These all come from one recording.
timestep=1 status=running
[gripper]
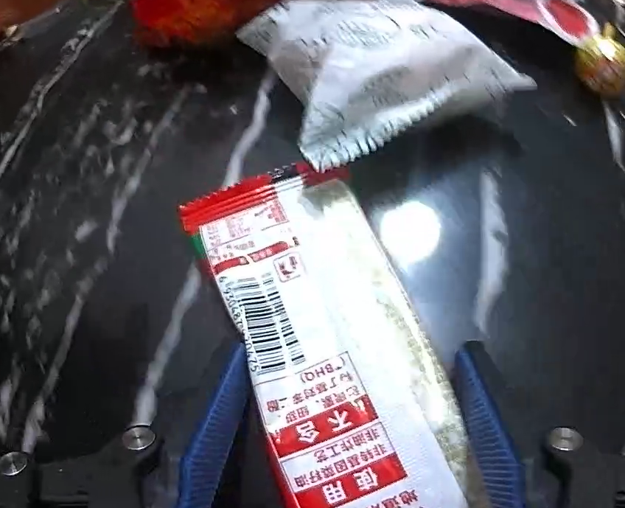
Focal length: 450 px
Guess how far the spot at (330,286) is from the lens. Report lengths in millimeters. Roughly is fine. 132
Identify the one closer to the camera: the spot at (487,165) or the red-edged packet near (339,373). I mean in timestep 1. red-edged packet near (339,373)
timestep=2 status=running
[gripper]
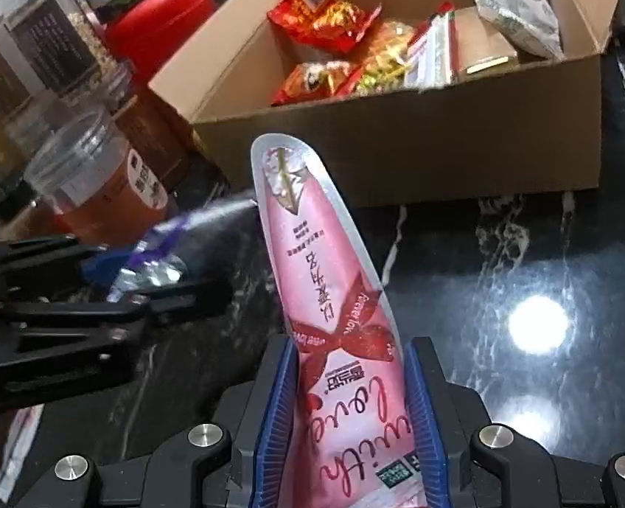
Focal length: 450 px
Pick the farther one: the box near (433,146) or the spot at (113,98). spot at (113,98)
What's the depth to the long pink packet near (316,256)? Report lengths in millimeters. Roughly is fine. 135
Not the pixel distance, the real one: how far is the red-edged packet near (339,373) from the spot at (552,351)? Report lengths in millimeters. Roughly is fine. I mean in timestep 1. 66
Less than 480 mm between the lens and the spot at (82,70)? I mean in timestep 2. Yes.
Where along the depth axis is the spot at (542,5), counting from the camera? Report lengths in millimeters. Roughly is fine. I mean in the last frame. 275
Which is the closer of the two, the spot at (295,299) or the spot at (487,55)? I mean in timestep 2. spot at (295,299)
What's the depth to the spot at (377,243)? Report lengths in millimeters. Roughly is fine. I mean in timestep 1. 140
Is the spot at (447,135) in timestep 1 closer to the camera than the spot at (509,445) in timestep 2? No.
